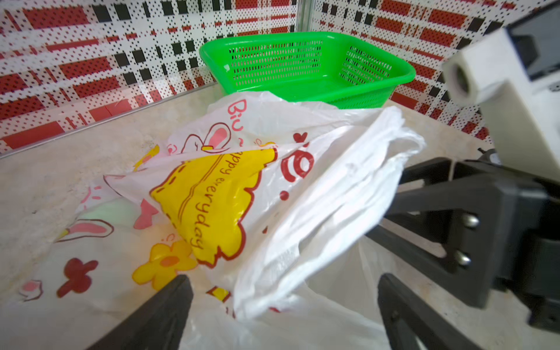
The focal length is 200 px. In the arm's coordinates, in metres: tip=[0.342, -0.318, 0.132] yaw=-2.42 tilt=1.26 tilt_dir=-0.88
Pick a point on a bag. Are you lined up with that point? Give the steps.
Bag: at (248, 199)
Spot straight below the gripper: (272, 331)
Gap right in the image: about -0.022 m
Gap up in the image: about 0.038 m
Image right, in the arm's axes = (cos(yaw), sin(yaw)) = (cos(-2.42), sin(-2.42)) = (-0.751, -0.661)
Image up, in the arm's axes = (-sin(yaw), cos(yaw)) = (0.661, -0.751)
Move = gap right * image right + gap up * image up = -0.022 * (-0.751, -0.661) + 0.038 * (0.661, -0.751) = (0.042, -0.014) m
Goal = tip + move = (0.342, -0.318) + (0.042, -0.014) = (0.384, -0.332) m
Length of the move = sqrt(0.042^2 + (-0.014)^2) = 0.044 m
Lined up (within 0.02 m)? 0.044 >= 0.02, so no
